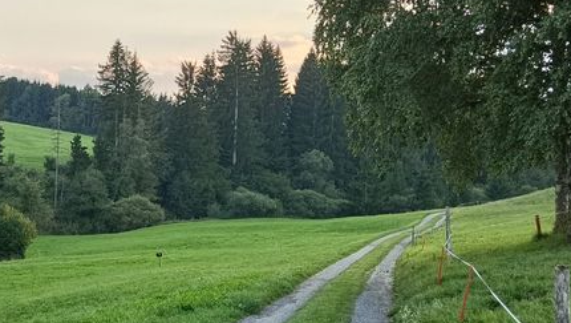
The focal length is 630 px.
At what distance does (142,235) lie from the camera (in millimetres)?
68589

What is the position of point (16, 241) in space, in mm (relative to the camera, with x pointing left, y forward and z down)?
(23415, 51892, 6977)

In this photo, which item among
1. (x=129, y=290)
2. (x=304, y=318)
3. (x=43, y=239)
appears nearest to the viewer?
(x=304, y=318)

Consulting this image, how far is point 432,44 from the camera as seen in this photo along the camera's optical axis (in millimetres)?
21234

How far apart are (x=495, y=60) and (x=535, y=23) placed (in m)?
1.97

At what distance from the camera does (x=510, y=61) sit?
19.8 m

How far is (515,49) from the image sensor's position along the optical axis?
1994cm

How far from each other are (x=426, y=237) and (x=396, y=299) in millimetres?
24702

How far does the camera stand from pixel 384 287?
74.3 ft

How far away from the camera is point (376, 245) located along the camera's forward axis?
149ft

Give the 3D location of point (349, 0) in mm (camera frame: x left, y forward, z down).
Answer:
(-1988, 22147, -5349)

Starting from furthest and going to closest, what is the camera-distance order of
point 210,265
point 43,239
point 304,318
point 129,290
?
point 43,239 > point 210,265 > point 129,290 > point 304,318

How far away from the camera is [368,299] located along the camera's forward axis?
19.9 meters

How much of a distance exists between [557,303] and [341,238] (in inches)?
1888

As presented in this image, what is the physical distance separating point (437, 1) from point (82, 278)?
64.7ft

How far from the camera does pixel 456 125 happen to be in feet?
81.3

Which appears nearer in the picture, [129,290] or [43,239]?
[129,290]

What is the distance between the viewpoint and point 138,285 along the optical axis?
2272cm

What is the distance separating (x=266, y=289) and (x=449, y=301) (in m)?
6.37

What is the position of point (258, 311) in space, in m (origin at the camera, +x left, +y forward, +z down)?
(0.82, 17.56, 4.16)

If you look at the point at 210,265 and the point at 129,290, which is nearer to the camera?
the point at 129,290

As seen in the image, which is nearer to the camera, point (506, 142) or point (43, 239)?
point (506, 142)

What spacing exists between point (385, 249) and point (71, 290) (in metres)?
22.9
